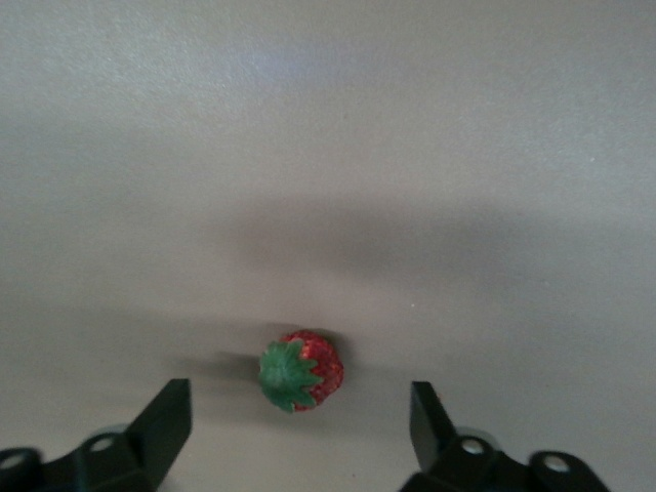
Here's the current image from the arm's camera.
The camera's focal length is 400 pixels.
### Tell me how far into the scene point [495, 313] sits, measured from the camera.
About 18.1 cm.

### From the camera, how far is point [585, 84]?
15.8 cm.

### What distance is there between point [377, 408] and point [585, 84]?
Best guess: 16.8 cm.

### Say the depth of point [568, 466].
Roughly 9.5 cm from the viewpoint.

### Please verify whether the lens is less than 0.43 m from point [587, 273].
Yes

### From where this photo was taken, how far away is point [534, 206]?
Its depth is about 16.9 cm.

